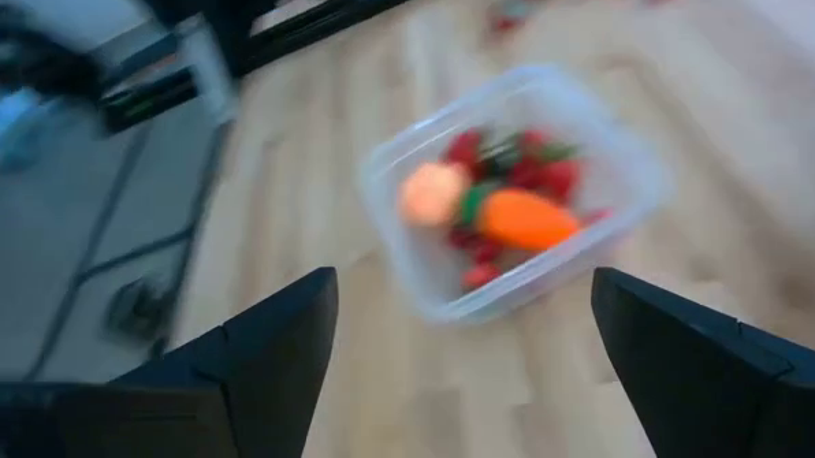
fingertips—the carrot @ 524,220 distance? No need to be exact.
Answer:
About 21 centimeters.
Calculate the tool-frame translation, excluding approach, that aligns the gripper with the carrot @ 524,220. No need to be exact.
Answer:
Right: 5 centimeters, down: 6 centimeters.
